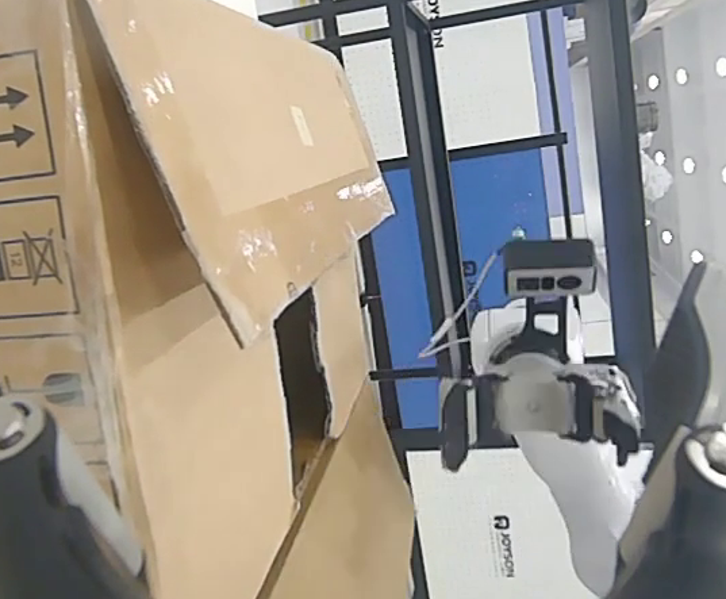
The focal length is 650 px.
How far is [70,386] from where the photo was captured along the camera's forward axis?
0.176 m

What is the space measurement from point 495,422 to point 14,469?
1.367 feet

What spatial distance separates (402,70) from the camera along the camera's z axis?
1034 mm

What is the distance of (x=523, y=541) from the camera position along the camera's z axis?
350.3cm

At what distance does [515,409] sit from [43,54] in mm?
391

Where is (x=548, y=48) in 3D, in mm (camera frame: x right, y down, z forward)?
(843, -1140, 2836)

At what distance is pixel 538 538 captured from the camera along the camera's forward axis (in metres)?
3.481

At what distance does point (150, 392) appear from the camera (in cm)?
18.3

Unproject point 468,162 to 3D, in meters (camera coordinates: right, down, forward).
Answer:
(0.503, -0.651, 3.047)

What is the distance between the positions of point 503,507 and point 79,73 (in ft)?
11.855

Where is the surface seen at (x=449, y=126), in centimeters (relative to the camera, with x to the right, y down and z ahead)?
(41.3, -82.5, 303.7)

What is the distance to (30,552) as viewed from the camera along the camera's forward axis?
7.9 cm

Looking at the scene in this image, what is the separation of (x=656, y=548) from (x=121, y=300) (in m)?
0.139

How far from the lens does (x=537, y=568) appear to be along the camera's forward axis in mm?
3523

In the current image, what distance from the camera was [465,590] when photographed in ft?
11.975

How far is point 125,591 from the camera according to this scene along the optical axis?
0.080 meters

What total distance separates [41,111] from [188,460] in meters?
0.108
